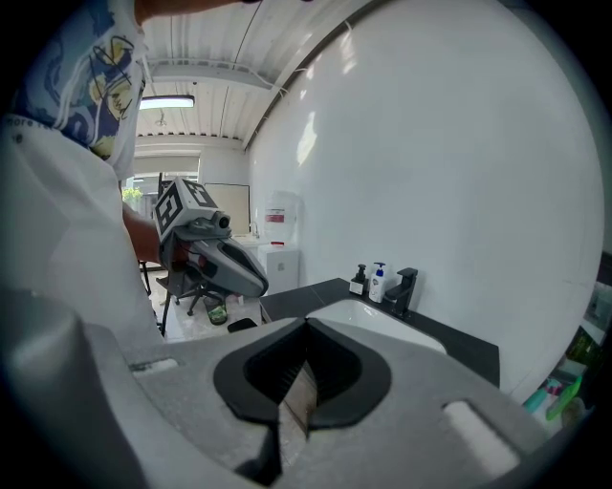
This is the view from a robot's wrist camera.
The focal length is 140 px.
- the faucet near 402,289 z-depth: 421 mm.
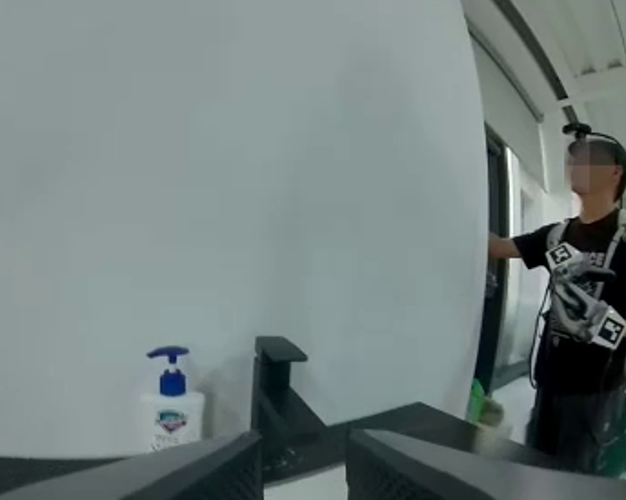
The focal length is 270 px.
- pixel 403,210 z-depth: 552 mm.
